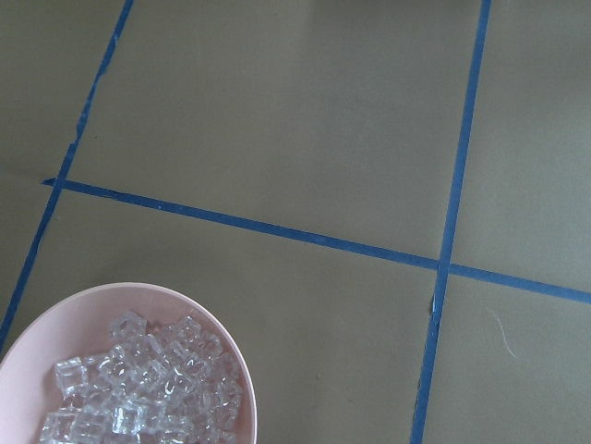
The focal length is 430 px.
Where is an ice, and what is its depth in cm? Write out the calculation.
Location: (70, 372)
Edge pixels: (66, 361), (77, 392)
Apparent size = sqrt((77 - 66)^2 + (392 - 361)^2) = 33 px
Physical size: about 2.8 cm
Distance from the camera = focal length * physical size / apparent size = 430 * 2.8 / 33 = 36.5 cm
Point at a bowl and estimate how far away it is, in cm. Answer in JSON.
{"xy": [72, 328], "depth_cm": 34.9}
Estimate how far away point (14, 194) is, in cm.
45.1
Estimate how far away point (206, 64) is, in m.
0.47
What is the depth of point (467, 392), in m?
0.38
